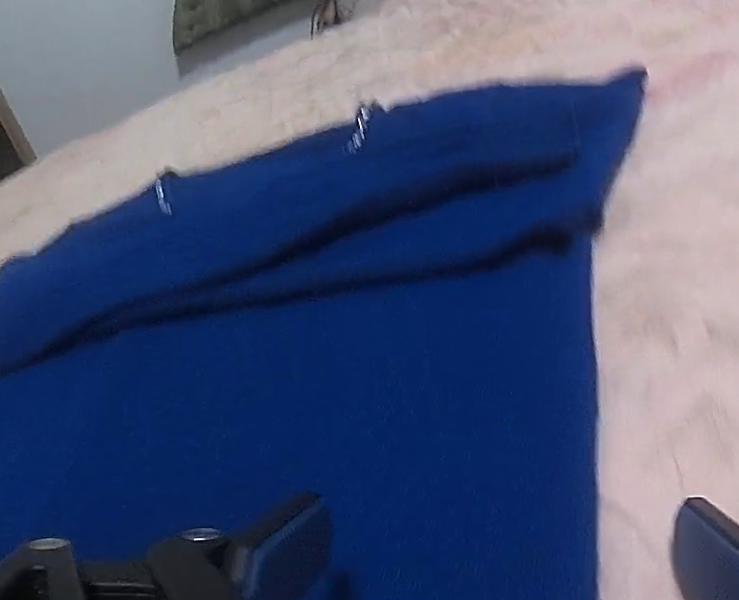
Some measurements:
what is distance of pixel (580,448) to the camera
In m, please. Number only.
0.18
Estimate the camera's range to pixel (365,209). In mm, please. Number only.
324
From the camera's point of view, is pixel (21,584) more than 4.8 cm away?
Yep
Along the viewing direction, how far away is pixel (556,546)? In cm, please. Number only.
16
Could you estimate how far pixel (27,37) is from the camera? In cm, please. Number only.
148
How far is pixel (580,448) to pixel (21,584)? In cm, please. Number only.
14
